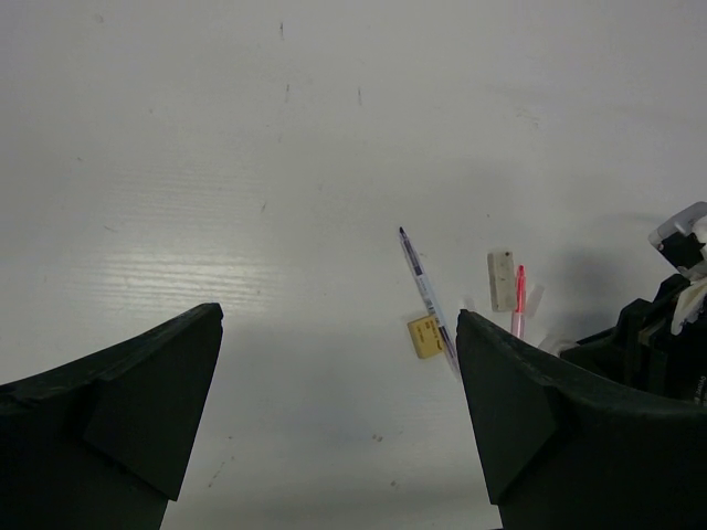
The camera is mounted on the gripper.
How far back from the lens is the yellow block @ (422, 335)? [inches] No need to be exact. 14 in
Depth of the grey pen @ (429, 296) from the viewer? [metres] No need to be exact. 0.38 m
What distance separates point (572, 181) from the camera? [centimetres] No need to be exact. 43 cm
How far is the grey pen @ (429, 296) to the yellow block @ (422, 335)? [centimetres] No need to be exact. 3 cm
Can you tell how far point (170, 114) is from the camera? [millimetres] 342 mm
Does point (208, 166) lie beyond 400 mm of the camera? no
